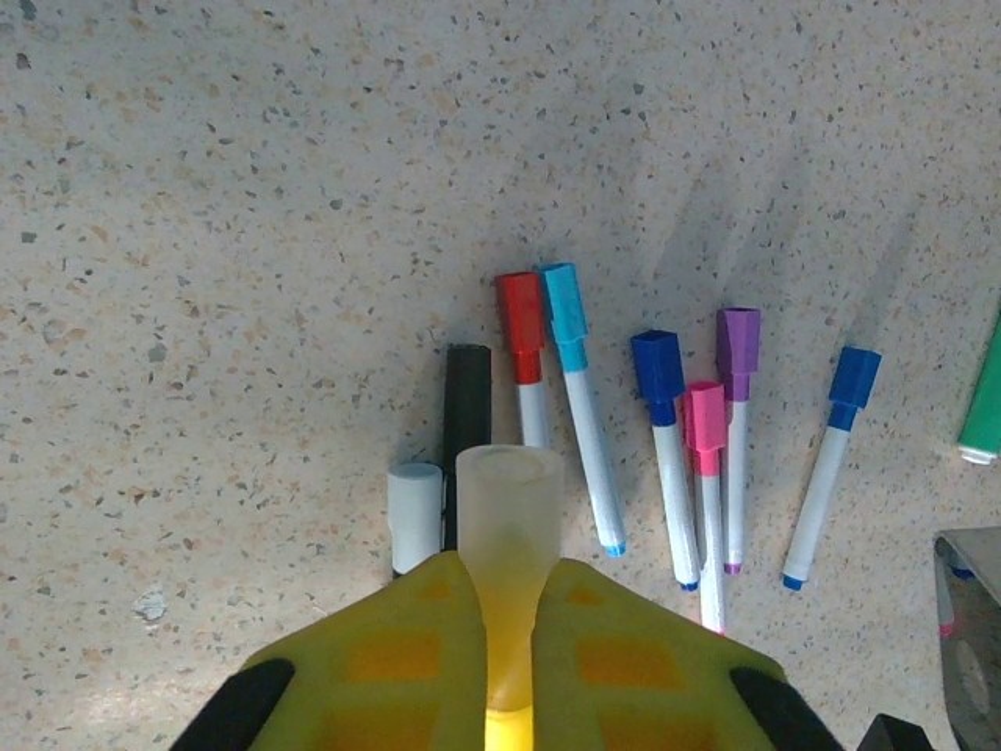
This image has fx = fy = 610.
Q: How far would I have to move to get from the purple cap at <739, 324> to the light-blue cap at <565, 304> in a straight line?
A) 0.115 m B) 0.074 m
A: B
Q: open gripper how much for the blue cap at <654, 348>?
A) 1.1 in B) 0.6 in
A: B
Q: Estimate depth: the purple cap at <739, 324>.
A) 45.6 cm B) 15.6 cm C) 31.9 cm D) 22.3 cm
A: D
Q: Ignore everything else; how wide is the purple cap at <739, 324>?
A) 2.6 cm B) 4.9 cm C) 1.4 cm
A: C
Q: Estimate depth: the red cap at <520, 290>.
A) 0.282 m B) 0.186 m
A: B
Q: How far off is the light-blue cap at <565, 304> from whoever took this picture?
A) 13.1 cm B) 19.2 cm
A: B
